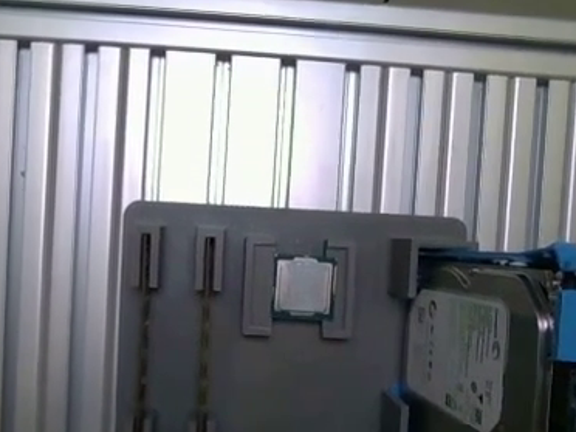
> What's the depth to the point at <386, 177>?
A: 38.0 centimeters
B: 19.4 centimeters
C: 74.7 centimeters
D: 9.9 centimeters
A: 38.0 centimeters
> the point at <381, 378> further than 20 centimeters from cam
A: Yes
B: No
A: Yes
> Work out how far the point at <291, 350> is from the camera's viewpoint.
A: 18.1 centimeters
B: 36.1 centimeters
B: 36.1 centimeters
